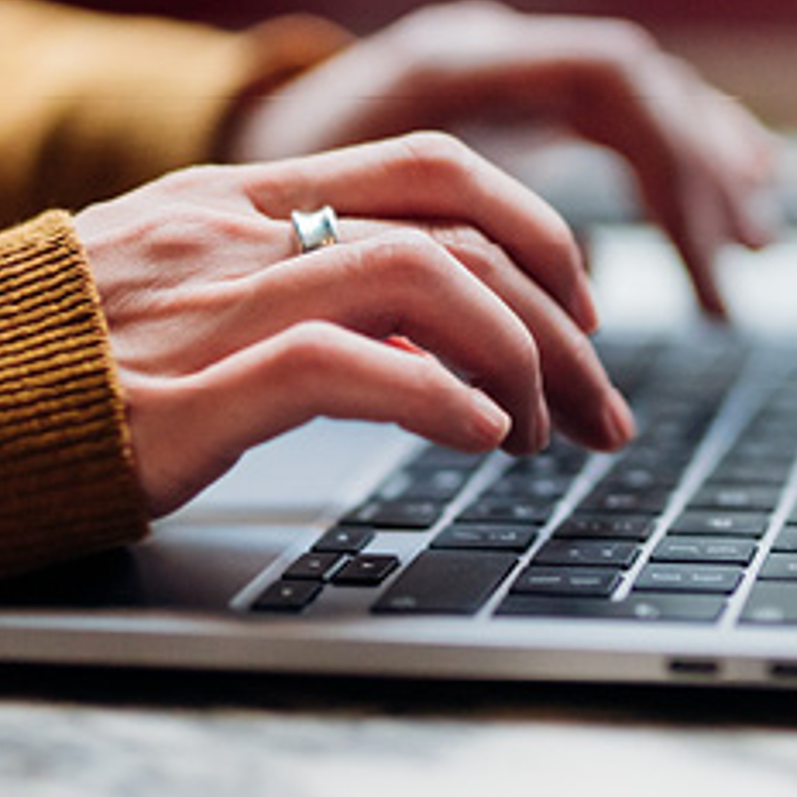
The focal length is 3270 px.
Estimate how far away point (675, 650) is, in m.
0.522
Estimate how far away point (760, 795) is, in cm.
50.0
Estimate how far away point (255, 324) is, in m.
0.578
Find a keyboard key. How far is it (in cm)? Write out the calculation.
Position in the image: (616, 609)
Edges: (499, 606), (723, 609)
Apparent span = √((723 - 499)² + (609 - 606)²) = 224 px
Actual span ≈ 3.6 cm
Depth = focal length · actual span / apparent span = 3270 · 3.6 / 224 = 52.6 cm
